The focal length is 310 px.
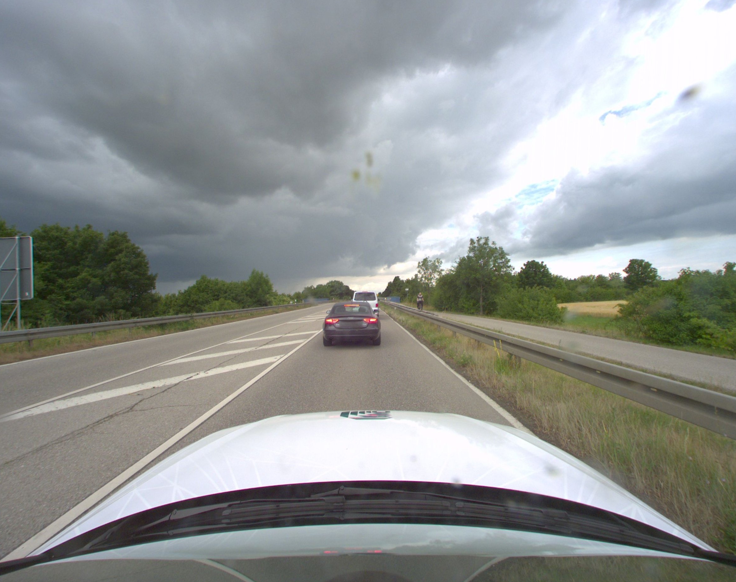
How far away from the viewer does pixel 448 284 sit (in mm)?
28711

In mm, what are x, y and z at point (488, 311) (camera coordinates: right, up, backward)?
(9687, -1640, -24793)

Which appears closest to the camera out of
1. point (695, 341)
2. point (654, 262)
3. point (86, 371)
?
point (86, 371)

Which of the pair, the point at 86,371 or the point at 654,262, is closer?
the point at 86,371

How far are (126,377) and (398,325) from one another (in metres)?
11.9

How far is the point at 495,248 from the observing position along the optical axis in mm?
23243

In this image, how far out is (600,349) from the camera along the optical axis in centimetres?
840

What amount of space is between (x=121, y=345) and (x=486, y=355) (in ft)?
38.2

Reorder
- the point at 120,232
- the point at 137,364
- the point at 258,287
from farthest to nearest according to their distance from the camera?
the point at 258,287
the point at 120,232
the point at 137,364

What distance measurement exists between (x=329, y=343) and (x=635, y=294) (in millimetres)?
11376

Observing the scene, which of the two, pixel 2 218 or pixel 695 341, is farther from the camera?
pixel 2 218

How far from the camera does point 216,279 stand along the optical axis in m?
37.8

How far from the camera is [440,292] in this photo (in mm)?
33923

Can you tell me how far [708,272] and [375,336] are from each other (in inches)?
405

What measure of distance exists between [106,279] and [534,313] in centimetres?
3013

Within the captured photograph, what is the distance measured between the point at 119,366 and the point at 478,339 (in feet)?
27.9

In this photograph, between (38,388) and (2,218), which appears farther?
(2,218)

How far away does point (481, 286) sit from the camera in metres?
25.5

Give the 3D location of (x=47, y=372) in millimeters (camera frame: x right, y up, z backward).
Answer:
(-7035, -1762, -6543)

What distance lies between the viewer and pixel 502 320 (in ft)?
60.4

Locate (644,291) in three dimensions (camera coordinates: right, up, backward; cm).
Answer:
(1032, -3, -1167)

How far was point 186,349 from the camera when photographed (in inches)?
362

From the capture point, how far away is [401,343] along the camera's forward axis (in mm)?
9918
